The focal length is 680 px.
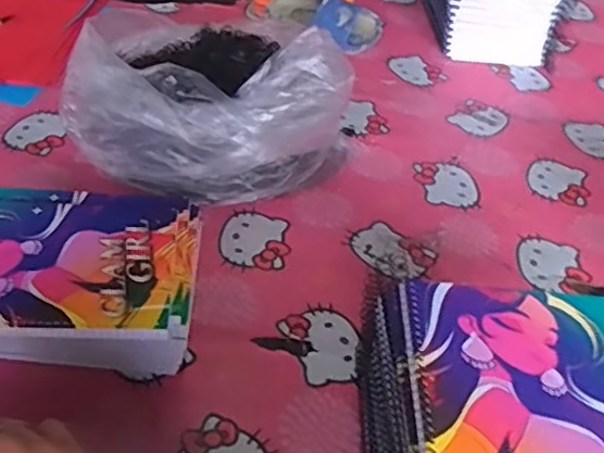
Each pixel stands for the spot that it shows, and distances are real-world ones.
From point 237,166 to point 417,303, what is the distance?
0.951 ft

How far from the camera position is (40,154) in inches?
31.01

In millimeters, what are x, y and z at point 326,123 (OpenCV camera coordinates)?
(26, -114, 740)

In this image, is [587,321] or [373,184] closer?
[587,321]

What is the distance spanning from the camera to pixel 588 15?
4.086 ft

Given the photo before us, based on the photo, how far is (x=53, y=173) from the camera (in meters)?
0.761

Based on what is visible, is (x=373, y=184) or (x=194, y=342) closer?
(x=194, y=342)

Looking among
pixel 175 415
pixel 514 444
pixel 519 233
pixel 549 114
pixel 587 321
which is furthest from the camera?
pixel 549 114

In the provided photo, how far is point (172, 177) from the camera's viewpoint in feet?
2.371

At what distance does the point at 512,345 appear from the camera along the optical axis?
0.480m

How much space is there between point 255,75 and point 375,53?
383 mm

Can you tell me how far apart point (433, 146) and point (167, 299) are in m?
0.470

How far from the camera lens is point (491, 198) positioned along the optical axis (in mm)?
835

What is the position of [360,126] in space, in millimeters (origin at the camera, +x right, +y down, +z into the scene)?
(76, -135, 905)

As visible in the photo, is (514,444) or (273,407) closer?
(514,444)

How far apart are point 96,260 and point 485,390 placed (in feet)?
1.066

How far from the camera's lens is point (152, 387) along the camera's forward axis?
0.590 metres

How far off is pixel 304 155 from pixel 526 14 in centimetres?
49.8

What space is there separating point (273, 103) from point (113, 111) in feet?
0.556

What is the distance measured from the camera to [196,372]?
60.5cm

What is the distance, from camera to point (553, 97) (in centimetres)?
102.3

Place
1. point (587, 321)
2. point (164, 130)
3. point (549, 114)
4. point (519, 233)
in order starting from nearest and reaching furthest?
point (587, 321), point (164, 130), point (519, 233), point (549, 114)

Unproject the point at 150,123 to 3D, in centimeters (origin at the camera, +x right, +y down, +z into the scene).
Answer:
(-15.6, -10.6, 68.0)
